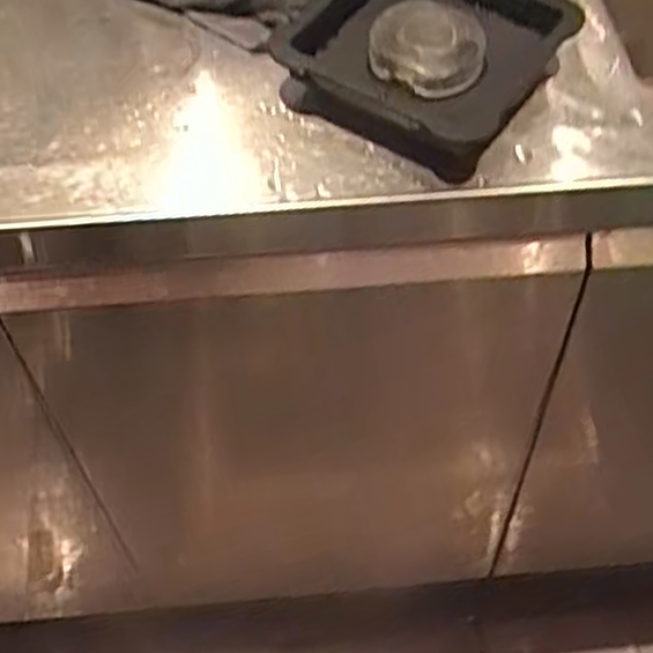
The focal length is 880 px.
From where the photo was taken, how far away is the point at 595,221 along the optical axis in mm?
572

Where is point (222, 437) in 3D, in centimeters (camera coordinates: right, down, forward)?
(-12.8, 13.7, 109.4)

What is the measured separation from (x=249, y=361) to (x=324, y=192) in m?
0.534

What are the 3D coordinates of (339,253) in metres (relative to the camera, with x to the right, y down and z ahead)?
(0.008, -0.048, 0.580)

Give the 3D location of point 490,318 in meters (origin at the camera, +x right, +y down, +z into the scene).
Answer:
(0.203, -0.010, 1.088)

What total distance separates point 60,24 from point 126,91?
0.311 ft

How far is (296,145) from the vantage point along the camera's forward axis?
55.7cm

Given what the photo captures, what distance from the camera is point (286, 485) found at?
115.0cm

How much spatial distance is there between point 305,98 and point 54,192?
6.59 inches

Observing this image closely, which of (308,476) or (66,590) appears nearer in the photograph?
(66,590)

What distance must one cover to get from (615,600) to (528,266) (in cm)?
71.0

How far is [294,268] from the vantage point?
58.7cm

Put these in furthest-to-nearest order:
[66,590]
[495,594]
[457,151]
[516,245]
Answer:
1. [495,594]
2. [66,590]
3. [516,245]
4. [457,151]

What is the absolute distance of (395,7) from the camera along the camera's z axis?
59.0 cm

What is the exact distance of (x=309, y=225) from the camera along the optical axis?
53.4cm

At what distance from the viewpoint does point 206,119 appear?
0.573m

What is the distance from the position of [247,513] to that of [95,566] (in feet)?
0.649

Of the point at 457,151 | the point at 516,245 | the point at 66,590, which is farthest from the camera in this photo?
the point at 66,590

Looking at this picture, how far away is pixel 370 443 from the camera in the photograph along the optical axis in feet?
3.772

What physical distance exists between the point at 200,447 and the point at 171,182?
0.604 metres

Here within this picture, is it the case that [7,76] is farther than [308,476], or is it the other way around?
[308,476]

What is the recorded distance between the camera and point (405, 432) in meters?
1.149

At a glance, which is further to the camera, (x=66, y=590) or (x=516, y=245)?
(x=66, y=590)
